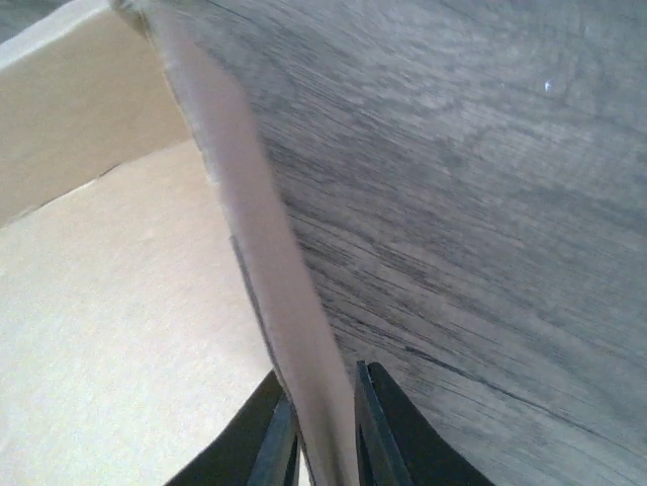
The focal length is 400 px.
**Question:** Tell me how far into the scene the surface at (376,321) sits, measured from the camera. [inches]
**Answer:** 6.1 inches

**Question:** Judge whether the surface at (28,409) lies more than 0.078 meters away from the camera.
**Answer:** yep

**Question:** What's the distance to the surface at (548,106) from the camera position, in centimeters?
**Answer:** 15.5 centimeters

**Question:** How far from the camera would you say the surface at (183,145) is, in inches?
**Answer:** 6.1 inches

